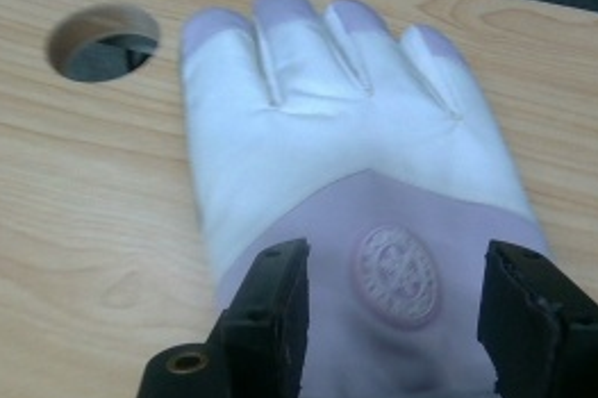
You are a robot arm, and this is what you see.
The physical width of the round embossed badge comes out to 2.0 cm.
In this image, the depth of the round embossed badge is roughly 13.3 cm.
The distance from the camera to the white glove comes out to 14.7 cm.
